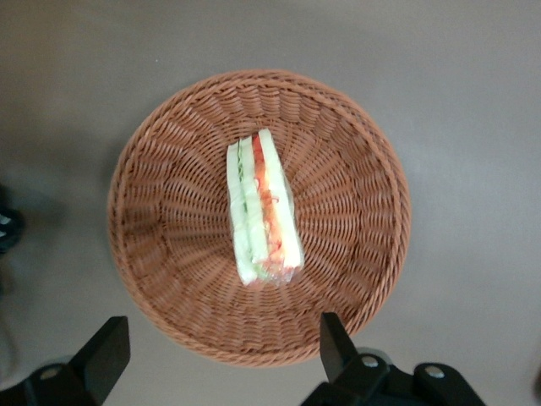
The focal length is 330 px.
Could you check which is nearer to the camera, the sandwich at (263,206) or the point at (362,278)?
I'd say the sandwich at (263,206).

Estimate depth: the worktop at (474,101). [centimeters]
About 35.4 centimeters.

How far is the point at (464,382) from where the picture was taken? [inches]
Somewhere near 3.8 inches.

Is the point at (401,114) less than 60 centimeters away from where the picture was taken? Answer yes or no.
Yes.

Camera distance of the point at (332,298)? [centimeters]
36.1 centimeters from the camera.

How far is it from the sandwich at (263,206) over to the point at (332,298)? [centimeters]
~15.4 centimeters

